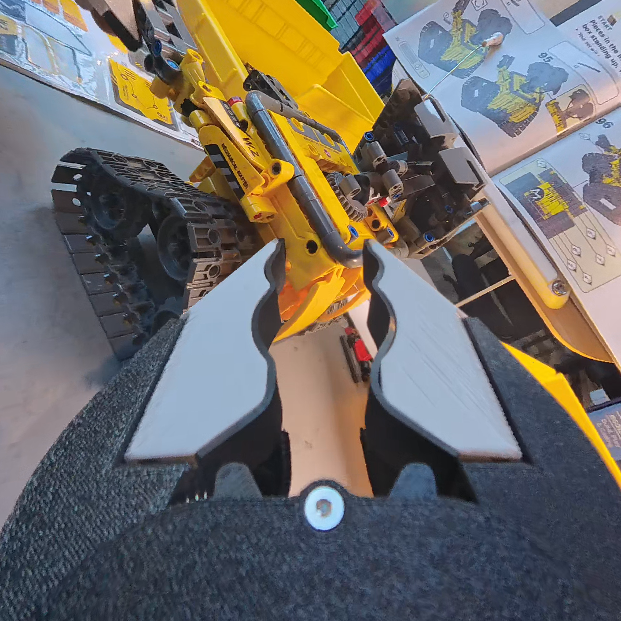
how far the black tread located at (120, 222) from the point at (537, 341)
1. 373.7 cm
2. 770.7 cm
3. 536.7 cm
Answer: 1
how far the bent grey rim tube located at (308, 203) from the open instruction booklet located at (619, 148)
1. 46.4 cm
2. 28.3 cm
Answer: 2
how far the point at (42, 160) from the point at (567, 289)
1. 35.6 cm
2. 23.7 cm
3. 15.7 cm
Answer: 1
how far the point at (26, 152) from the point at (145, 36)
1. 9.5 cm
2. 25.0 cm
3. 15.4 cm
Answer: 1
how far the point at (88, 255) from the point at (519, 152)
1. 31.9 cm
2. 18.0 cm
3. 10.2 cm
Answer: 1
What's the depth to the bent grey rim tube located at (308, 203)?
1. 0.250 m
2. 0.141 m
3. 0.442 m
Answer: 2
